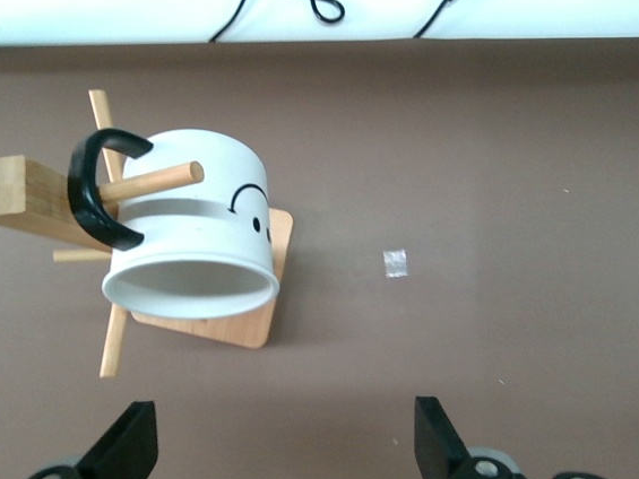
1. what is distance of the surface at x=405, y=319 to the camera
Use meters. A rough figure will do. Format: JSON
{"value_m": 0.49}
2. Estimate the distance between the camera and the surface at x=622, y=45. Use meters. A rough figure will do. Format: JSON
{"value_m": 0.53}
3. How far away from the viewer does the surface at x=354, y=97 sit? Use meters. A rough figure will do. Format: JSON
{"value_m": 0.54}
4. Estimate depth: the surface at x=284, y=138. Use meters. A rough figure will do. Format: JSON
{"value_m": 0.54}
